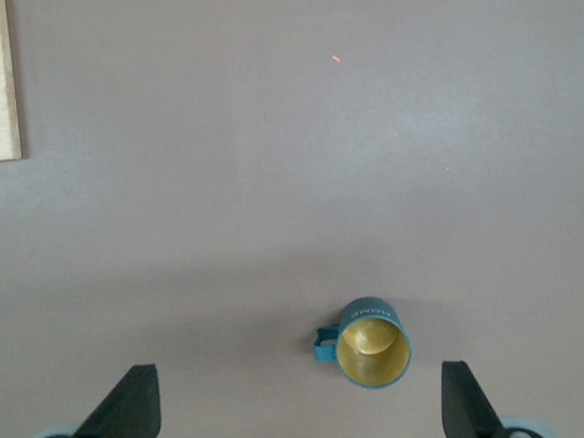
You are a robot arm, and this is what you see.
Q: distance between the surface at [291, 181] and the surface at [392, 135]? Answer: 0.139 m
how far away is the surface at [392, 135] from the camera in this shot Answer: 0.590 m
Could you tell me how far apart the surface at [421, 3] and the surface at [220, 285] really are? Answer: 0.436 m
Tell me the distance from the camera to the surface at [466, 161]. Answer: 0.583 m
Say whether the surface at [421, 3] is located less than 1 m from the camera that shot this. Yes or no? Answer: Yes
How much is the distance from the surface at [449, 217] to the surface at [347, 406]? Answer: 0.277 m
